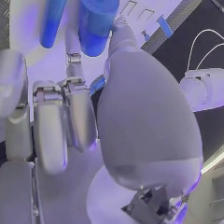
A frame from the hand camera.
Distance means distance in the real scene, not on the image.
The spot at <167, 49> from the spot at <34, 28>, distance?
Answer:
82.7 centimeters
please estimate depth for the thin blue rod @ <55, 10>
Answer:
6.9 centimeters
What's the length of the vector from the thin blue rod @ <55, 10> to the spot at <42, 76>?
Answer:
11.0 centimeters
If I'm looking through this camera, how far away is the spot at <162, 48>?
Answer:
75.1 centimeters
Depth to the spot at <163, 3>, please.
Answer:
20.0 centimeters
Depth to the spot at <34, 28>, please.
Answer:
8.5 centimeters
